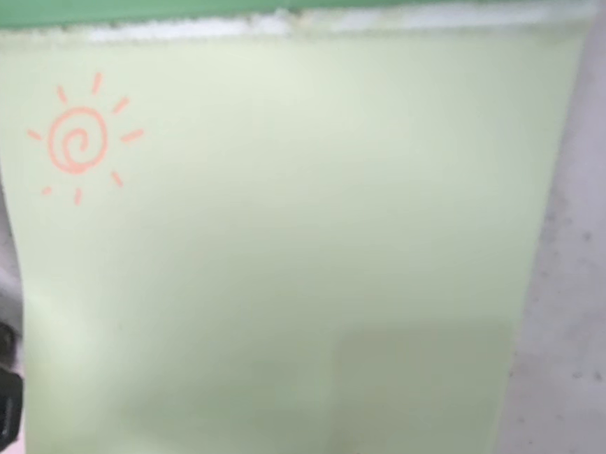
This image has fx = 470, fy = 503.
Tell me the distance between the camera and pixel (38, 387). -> 8.8 centimeters
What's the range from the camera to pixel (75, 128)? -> 7.7 centimeters
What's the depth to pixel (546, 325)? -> 10.2 centimeters
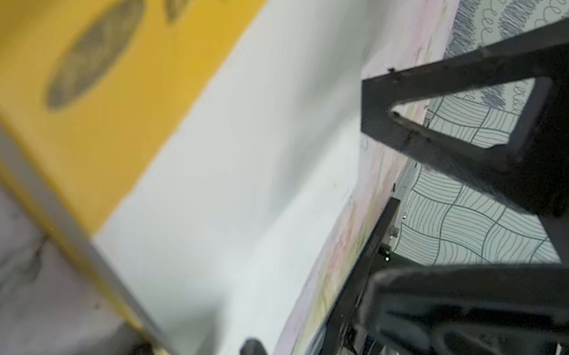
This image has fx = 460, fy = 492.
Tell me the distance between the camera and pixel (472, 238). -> 75.1 centimeters
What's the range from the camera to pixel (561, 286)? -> 9.6 centimeters
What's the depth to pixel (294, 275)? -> 15.3 centimeters
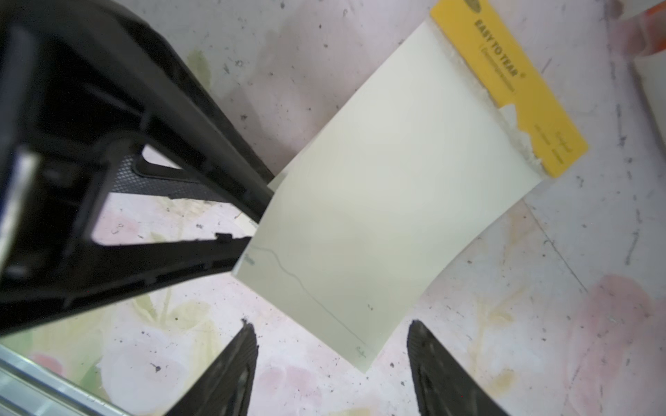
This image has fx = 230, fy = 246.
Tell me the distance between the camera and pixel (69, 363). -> 16.3 centimeters
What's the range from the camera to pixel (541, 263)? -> 13.1 centimeters
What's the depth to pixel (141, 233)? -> 14.3 centimeters
